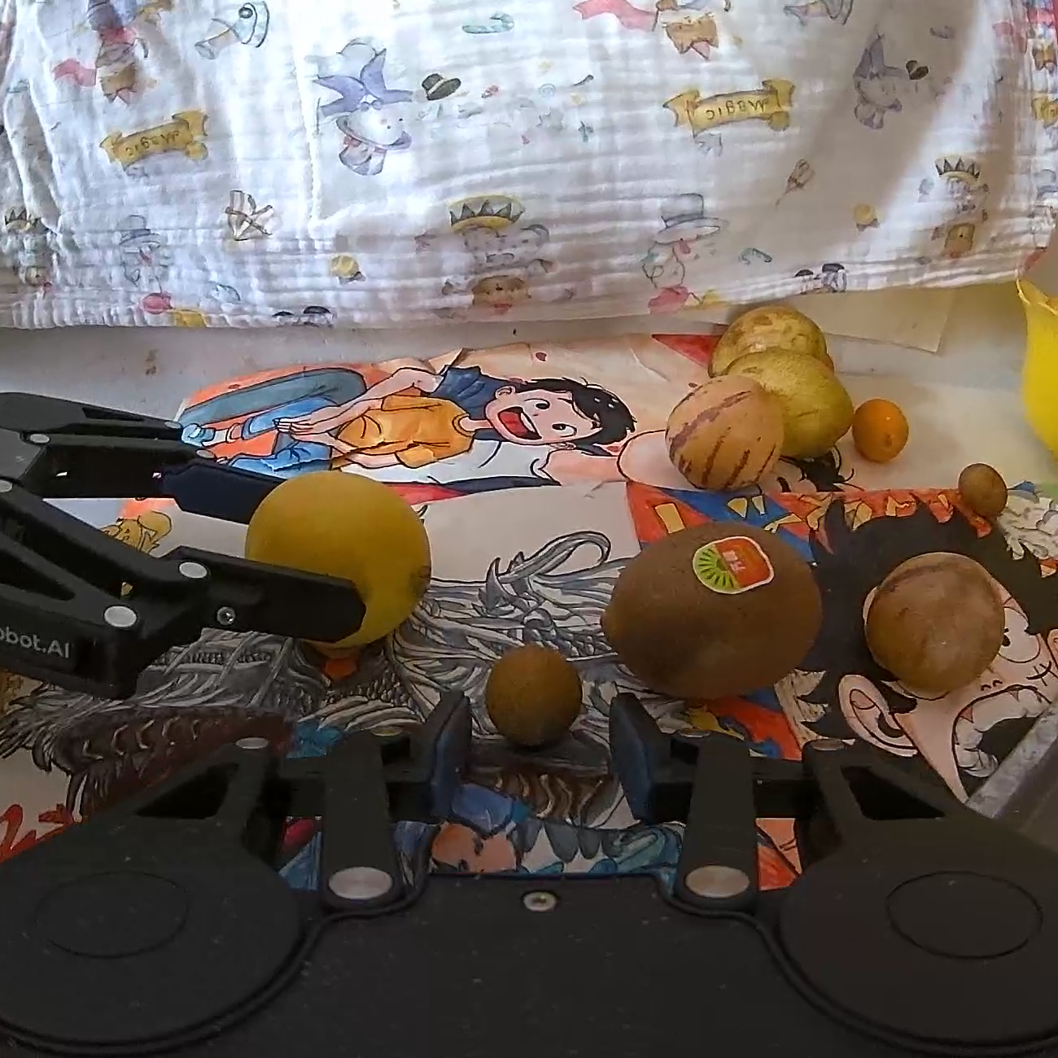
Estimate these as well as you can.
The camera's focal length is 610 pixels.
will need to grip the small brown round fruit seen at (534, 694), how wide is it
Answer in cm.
I'd put it at 3cm.
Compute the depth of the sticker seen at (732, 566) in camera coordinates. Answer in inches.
The depth is 6in.
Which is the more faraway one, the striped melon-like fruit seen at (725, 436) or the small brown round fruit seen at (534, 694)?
I'd go with the striped melon-like fruit.
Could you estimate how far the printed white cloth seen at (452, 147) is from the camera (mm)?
Somewhere near 244mm.
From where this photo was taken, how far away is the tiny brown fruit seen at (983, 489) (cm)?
Roughly 25cm.
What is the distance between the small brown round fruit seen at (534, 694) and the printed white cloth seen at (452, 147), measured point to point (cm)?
Around 25cm, point to point.
